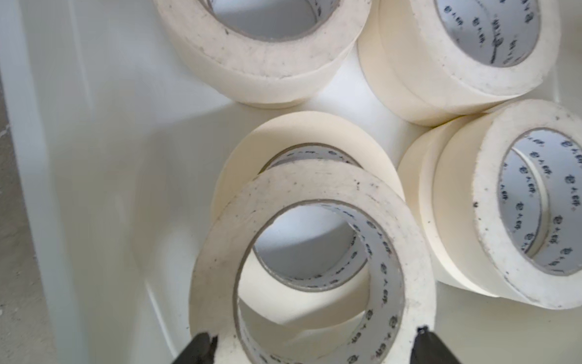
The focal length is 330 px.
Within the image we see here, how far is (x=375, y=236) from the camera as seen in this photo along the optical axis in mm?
171

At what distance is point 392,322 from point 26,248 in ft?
0.666

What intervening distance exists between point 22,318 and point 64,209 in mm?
113

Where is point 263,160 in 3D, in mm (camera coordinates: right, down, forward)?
(-15, -12, 193)

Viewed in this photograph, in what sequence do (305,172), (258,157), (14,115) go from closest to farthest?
(14,115) < (305,172) < (258,157)

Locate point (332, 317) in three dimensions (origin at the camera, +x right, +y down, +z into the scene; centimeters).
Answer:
(2.5, 7.2, 19.0)

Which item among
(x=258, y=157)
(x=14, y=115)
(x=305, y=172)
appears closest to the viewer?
(x=14, y=115)

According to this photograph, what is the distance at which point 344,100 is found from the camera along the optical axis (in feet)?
0.803

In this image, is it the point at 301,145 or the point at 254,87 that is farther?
the point at 301,145

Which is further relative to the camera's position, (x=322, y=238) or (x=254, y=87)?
(x=322, y=238)

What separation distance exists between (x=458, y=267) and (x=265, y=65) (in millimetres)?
166

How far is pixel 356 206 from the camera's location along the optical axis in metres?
0.160

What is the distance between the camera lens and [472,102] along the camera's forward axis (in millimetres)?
196

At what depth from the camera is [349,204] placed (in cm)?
16.0

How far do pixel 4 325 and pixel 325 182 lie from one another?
0.187 meters

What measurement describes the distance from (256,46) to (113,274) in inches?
4.52

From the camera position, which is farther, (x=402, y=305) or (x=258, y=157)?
(x=258, y=157)

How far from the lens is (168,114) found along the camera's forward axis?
0.219m

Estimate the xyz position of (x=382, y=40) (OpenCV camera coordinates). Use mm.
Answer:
(61, -89, 213)

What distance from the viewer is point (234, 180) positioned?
18.9 centimetres

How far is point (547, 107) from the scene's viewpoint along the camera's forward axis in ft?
0.622

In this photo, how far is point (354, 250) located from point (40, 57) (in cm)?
18.4

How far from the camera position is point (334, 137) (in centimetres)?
20.2
